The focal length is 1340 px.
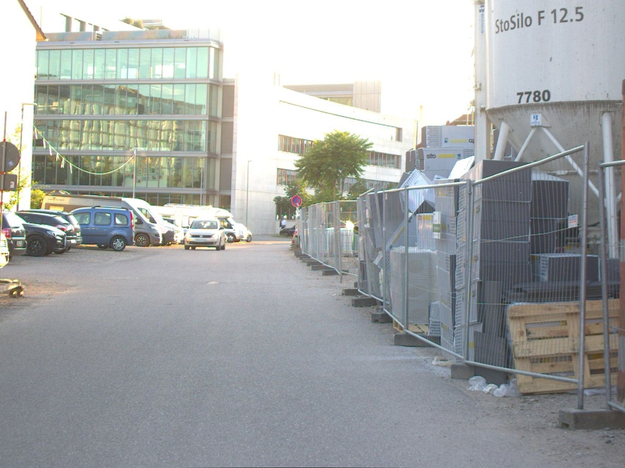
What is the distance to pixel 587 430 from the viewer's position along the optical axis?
35.4 feet

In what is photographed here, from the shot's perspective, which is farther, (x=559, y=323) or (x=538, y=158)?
(x=538, y=158)

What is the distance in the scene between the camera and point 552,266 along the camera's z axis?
45.1ft

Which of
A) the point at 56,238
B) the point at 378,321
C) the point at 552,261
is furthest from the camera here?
the point at 56,238

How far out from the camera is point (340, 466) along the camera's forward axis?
29.3 ft

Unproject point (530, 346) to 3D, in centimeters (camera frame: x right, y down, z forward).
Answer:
(192, 99, 1184)

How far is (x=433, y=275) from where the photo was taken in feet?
58.3

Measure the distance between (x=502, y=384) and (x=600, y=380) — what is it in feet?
2.92

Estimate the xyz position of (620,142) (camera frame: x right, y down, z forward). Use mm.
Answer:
(3237, -957, 14134)

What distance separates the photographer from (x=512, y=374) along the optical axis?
39.5 ft

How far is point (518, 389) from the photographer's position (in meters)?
11.7

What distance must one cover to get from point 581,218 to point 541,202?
3.13 feet

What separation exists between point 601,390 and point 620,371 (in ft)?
0.81

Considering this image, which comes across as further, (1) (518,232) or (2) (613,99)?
(2) (613,99)

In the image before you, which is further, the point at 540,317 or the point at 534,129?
the point at 534,129

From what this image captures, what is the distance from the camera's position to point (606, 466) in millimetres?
8988

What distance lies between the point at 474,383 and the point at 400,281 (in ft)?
22.4

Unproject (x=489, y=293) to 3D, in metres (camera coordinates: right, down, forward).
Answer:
(1.70, 0.57, 12.94)

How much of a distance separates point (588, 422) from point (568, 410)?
0.39 m

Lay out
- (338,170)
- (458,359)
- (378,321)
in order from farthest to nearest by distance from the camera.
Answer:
(338,170) → (378,321) → (458,359)

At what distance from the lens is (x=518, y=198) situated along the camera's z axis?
12810 millimetres

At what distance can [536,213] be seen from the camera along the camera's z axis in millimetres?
12929

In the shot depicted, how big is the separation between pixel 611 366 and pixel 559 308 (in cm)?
69
